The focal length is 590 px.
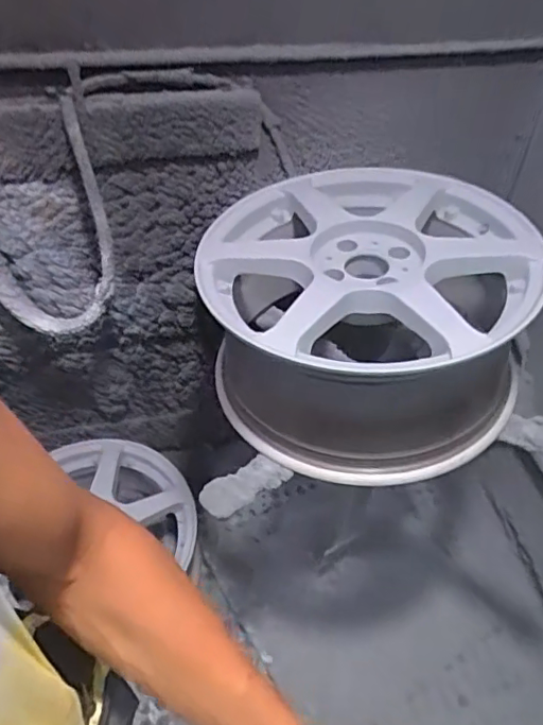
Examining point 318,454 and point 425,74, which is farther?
point 425,74

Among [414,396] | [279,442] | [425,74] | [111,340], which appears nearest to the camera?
[414,396]

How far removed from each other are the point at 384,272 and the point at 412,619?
0.99 metres

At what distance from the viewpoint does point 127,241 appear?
3.591 feet

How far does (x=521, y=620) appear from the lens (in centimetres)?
138.1

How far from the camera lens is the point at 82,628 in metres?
0.40

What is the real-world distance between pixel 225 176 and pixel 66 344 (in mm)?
482

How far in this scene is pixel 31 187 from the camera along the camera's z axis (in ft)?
3.19

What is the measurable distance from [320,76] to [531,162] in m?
0.50

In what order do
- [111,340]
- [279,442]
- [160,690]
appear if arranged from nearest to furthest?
[160,690] < [279,442] < [111,340]

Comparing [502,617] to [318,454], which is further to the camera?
[502,617]

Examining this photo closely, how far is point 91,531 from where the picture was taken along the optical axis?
376 millimetres

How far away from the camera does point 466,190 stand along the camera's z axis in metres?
0.88

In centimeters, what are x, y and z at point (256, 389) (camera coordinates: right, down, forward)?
(-2.0, 3.5, 78.4)

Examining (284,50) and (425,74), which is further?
(425,74)

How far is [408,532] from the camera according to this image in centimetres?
150.5

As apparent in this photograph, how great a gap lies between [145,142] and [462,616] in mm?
1246

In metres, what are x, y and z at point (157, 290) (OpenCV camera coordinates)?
(-0.226, -0.143, 1.177)

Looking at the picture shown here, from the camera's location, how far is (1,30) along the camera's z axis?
0.84 meters

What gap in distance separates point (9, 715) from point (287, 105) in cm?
98.0

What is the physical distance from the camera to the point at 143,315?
47.35 inches

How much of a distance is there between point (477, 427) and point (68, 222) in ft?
2.44

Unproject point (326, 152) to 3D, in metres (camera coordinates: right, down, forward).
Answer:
(0.105, -0.405, 1.132)
